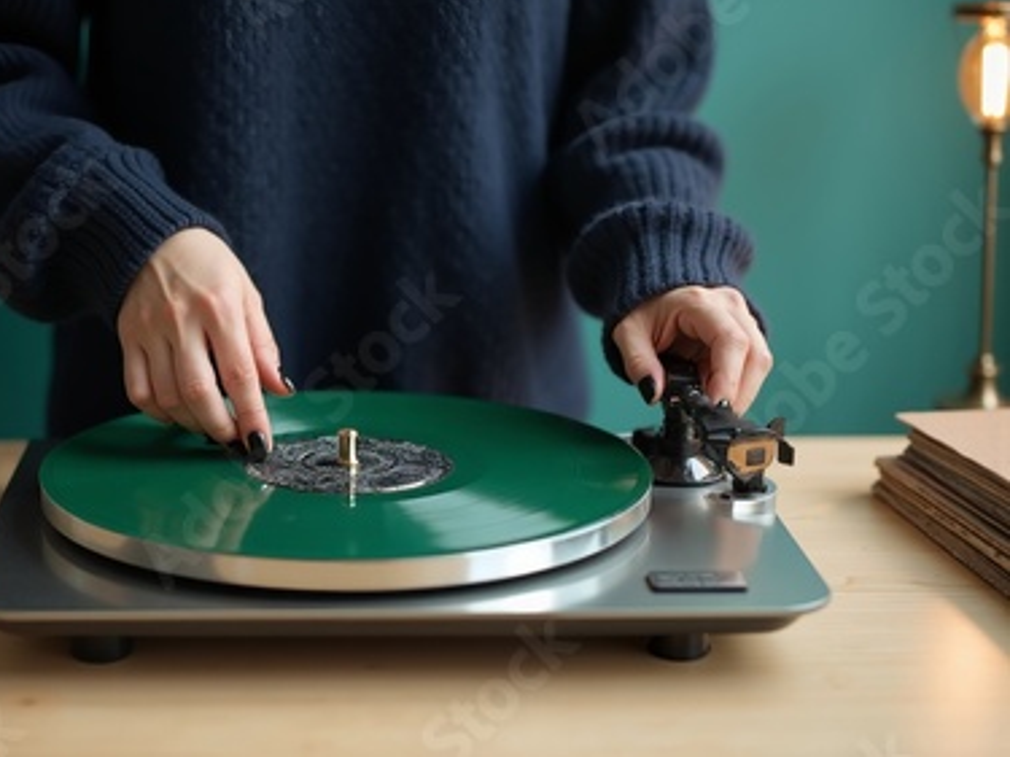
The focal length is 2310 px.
Hey, how wide's the sweater cuff located at (101,224)?
A) 0.099 m B) 0.040 m C) 0.063 m D) 0.026 m
=> A) 0.099 m
I need to know which of the silver turntable base located at (588,596) and the sweater cuff located at (101,224) is farther from the camera.
A) the sweater cuff B) the silver turntable base
=> A) the sweater cuff
So how far away from us is the turntable located at (397,529) in this picture?
A) 0.591 m B) 1.083 m
=> B) 1.083 m
The green vinyl record located at (354,494) length?
A) 0.296 m B) 1.049 m C) 0.557 m
=> A) 0.296 m
